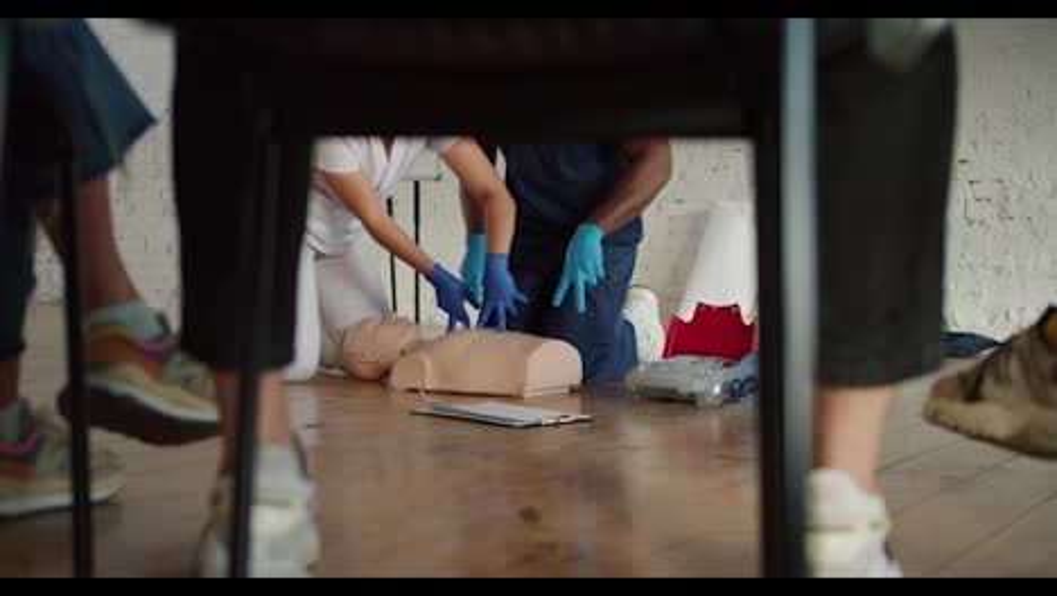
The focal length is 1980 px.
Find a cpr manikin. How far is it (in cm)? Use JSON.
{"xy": [459, 360], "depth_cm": 360.5}
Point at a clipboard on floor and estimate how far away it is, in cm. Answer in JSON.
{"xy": [502, 414], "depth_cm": 322.8}
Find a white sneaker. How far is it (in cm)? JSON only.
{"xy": [267, 522], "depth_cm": 214.4}
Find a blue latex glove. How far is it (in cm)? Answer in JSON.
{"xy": [581, 265], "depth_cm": 413.6}
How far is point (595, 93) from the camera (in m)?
1.933
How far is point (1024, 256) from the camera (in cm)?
554.7
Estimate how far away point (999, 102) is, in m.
5.538
